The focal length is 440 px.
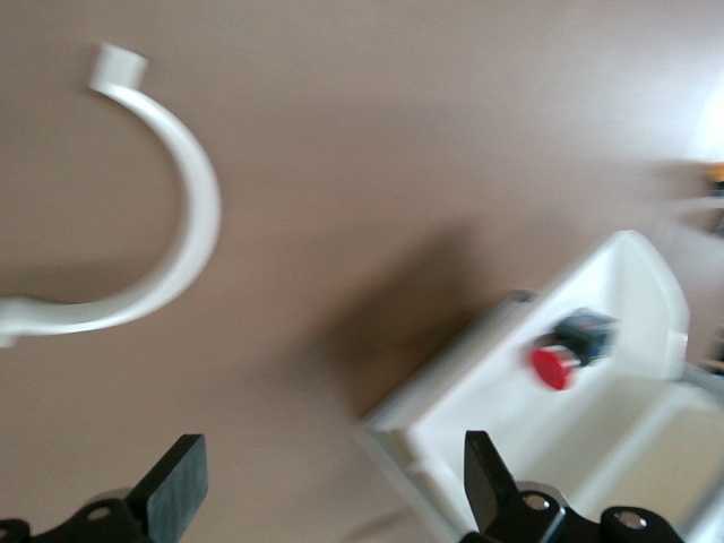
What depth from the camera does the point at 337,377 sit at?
46.9 centimetres

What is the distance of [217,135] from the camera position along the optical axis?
0.30 metres

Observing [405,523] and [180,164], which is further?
[405,523]

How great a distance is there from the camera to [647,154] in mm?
651

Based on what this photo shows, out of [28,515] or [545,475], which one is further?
[545,475]

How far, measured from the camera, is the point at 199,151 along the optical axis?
0.975 feet

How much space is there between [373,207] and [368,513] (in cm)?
45.7

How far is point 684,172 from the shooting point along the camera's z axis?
0.75 m

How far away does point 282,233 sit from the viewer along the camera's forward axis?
36.0 centimetres

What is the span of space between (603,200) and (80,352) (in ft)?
2.16

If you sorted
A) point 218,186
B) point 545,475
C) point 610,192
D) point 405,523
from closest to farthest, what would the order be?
point 218,186 → point 545,475 → point 610,192 → point 405,523

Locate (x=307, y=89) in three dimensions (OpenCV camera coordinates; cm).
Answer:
(-4.3, -13.8, 32.2)

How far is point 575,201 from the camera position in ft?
1.94

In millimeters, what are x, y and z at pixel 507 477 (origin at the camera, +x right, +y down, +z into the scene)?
(38, 54, 117)

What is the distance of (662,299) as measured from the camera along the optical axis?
1.586 ft

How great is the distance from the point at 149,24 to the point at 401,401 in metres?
0.43

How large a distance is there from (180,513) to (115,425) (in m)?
0.27
